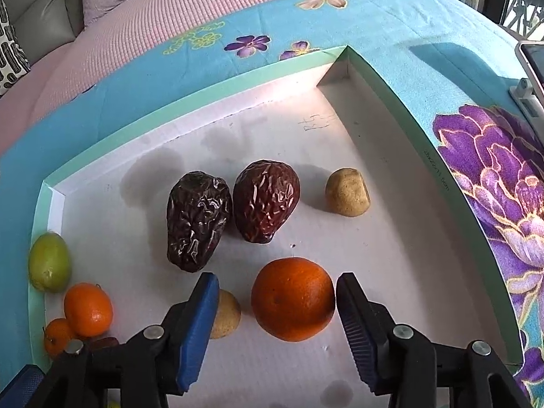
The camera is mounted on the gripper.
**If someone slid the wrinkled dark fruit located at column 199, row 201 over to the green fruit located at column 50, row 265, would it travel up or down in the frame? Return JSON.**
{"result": "down"}

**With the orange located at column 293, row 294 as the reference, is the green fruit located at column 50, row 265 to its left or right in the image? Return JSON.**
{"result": "left"}

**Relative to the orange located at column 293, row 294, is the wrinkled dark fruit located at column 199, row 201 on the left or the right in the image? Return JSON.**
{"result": "left"}

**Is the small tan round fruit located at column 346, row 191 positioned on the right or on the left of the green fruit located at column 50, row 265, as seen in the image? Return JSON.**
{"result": "right"}

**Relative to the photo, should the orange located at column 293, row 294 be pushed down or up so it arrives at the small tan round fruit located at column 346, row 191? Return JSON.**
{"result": "up"}

